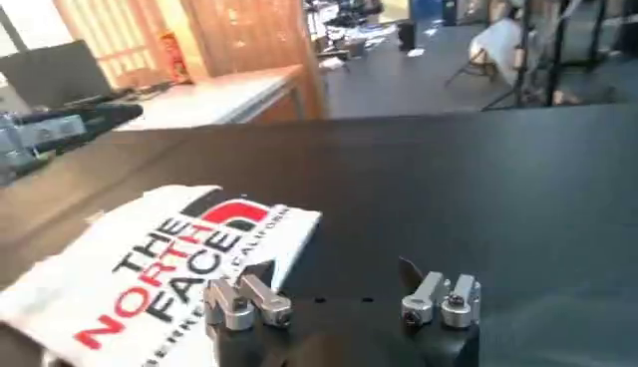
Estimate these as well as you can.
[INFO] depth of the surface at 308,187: 45.2 centimetres
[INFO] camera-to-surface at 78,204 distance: 57.1 centimetres
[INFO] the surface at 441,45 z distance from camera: 480.1 centimetres
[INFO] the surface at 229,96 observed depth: 106.9 centimetres
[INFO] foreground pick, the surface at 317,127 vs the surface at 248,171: the surface at 248,171
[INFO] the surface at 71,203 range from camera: 57.7 centimetres
